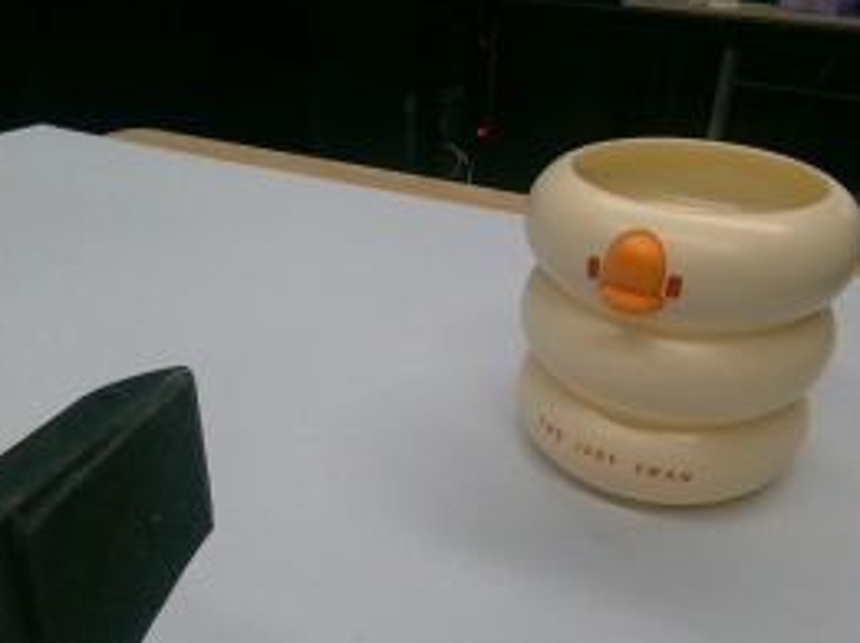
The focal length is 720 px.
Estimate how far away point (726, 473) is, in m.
0.220
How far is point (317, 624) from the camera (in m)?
0.195
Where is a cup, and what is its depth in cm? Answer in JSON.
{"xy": [690, 311], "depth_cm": 19.1}
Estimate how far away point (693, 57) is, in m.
1.625
